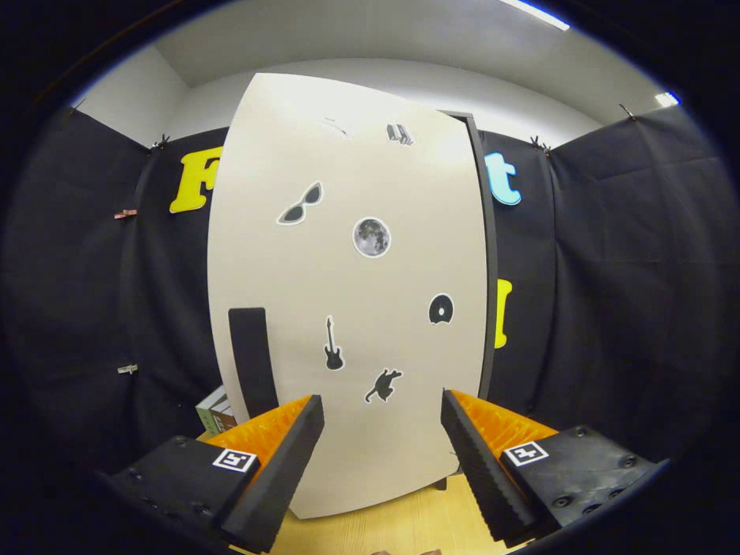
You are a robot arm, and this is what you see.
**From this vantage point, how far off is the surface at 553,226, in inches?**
Roughly 32.7 inches from the viewpoint.

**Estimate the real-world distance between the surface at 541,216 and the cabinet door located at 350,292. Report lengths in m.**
Just about 0.930 metres.

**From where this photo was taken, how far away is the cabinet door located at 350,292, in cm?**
It's roughly 27.5 centimetres from the lens.

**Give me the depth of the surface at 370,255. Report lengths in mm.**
Close to 284 millimetres.

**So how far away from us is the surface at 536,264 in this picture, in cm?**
I'd say 83.9 centimetres.

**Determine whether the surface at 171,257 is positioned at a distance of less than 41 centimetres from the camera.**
No.

